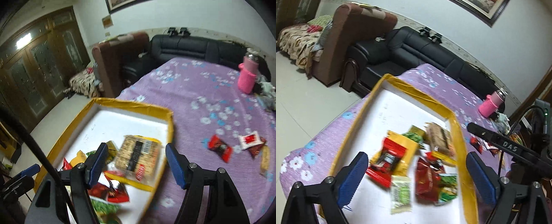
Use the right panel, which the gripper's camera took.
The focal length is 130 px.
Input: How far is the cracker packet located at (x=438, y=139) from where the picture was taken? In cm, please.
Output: 26.0 centimeters
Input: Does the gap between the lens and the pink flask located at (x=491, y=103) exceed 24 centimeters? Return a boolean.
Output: true
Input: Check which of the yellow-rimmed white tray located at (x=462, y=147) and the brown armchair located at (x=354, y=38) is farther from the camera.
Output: the brown armchair
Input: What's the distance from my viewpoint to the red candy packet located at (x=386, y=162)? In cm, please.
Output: 15.3 centimeters
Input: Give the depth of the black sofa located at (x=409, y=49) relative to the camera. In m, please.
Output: 1.438 meters
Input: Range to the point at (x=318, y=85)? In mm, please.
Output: 1113 millimeters
